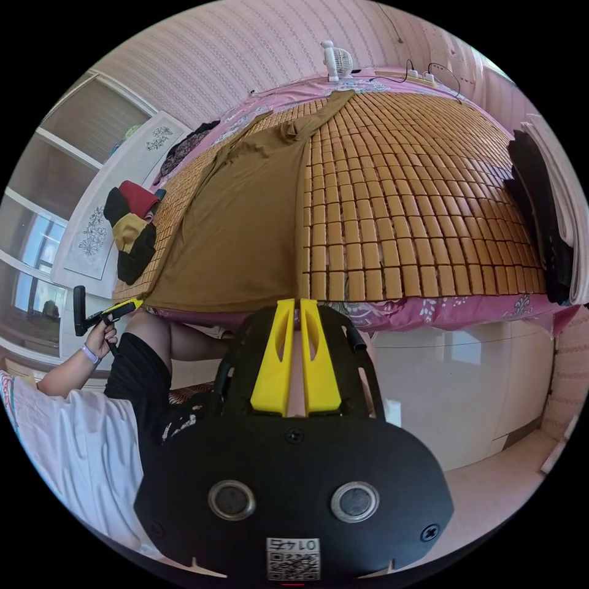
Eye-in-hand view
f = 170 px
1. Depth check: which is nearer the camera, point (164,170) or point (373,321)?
Point (373,321)
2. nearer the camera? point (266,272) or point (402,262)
Point (402,262)
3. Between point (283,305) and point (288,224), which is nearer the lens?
Point (283,305)
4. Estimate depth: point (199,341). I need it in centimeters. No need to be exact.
53 centimetres
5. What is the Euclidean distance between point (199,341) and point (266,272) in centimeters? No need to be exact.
45 centimetres
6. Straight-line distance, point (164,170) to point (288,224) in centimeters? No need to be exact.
131 centimetres
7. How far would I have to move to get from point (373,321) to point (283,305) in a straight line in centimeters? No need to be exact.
14 centimetres
